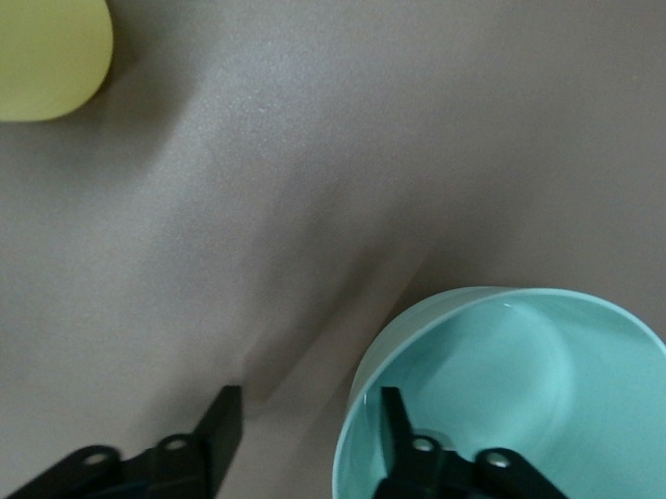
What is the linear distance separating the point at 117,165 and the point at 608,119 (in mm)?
179

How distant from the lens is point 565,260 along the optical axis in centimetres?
16.1

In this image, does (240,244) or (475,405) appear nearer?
(240,244)

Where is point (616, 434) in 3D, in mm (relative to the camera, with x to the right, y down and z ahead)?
(108, 69, 154)

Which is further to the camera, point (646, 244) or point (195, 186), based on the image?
point (646, 244)

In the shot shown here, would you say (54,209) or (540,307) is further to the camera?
(540,307)

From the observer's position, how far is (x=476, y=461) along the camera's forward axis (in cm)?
10.8

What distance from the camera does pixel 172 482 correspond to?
3.55 inches

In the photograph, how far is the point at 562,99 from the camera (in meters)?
0.147

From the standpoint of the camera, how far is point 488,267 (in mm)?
159

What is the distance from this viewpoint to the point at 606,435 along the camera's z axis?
0.156 m

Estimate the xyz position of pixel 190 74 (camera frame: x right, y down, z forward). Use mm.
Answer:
(-48, -60, 134)

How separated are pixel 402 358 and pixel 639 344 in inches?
3.27

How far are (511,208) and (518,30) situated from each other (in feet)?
0.206

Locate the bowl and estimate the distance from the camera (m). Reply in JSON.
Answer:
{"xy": [541, 386], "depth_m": 0.172}

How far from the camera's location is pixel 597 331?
0.488 ft

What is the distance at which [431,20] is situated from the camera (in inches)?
5.40

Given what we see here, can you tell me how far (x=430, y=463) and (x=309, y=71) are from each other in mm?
126
